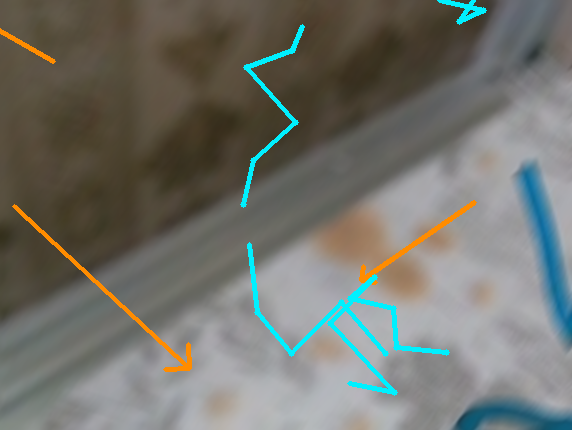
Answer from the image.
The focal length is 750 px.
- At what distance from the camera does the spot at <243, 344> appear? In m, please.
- Around 0.388 m.
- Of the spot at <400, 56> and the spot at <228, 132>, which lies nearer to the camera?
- The spot at <228, 132> sits closer.
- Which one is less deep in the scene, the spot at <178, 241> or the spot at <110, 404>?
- The spot at <110, 404> is closest.
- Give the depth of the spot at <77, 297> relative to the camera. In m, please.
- Around 0.422 m.
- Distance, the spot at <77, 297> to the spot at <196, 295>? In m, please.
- Approximately 0.068 m.
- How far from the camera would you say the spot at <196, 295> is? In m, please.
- Close to 0.402 m.
